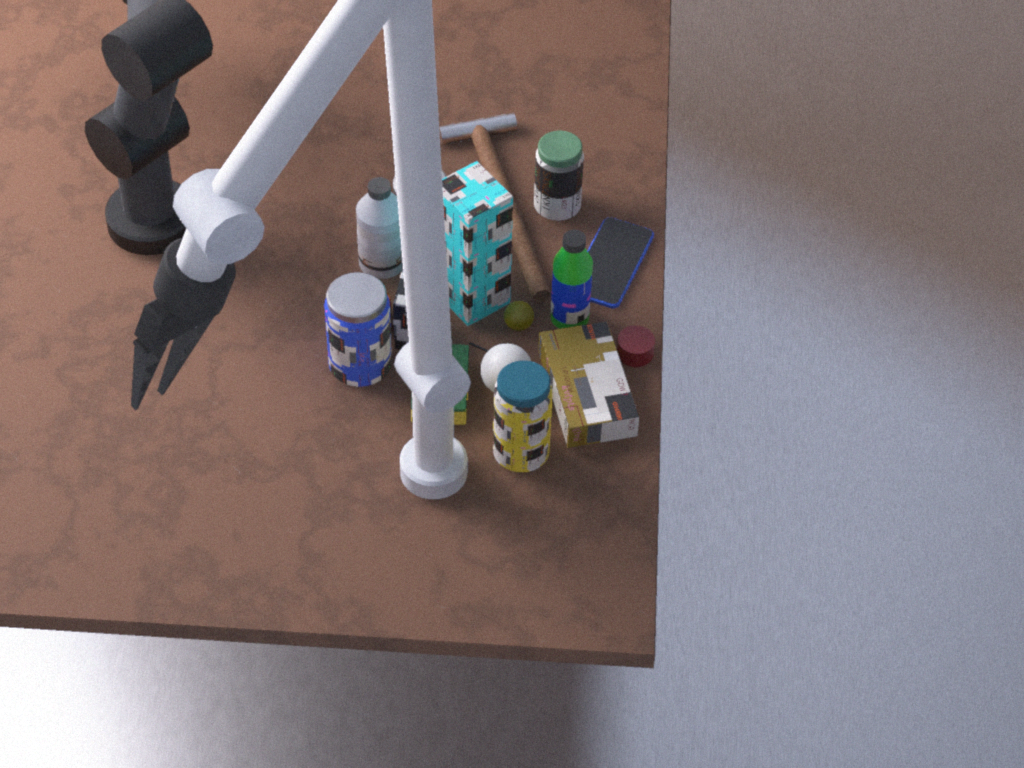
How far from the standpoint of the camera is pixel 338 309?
2740mm

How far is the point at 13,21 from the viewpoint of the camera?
3.270 metres

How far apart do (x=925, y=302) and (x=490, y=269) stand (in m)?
1.508

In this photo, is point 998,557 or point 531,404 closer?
point 531,404

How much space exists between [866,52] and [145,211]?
6.828ft

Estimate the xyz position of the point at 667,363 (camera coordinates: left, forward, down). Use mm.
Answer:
(-285, 4024, -38)

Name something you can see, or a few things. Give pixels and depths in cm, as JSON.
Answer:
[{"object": "box", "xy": [477, 242], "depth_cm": 279.6}, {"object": "phone", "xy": [616, 259], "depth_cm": 298.1}]

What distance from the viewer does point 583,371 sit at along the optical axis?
2813 mm

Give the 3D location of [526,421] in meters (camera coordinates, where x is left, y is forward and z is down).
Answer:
(-0.018, 2.674, 0.046)

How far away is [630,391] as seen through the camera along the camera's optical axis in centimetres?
279.5

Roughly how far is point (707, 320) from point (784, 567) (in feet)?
1.844

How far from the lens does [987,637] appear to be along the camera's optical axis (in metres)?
3.663

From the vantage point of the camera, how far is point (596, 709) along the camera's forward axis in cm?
356.2

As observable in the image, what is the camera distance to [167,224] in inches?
116.89

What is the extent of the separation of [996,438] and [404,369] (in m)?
1.669

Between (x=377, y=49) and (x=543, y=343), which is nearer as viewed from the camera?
(x=543, y=343)

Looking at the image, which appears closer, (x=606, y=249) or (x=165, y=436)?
(x=165, y=436)

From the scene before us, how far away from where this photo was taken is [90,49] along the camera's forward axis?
323.5cm
